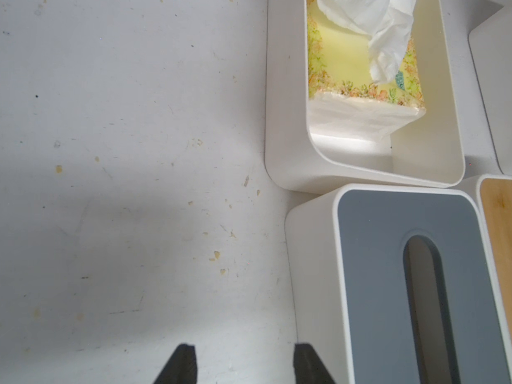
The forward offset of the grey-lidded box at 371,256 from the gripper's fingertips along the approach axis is 0.06 m.
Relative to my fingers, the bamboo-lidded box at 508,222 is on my right.
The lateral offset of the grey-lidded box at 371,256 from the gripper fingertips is 0.07 m to the right.
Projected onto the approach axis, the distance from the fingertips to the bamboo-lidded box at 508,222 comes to 0.11 m.
